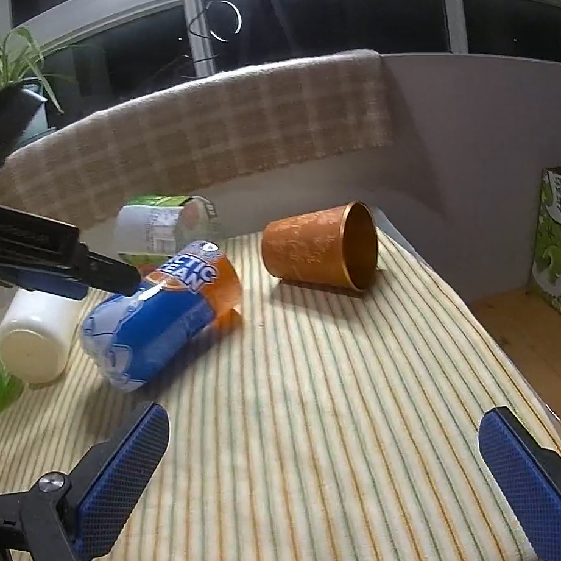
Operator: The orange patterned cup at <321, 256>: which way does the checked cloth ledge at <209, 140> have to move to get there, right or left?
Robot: Right.
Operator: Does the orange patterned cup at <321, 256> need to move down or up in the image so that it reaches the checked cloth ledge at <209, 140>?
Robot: Up.
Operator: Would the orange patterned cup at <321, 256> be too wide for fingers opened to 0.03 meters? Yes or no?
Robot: Yes.
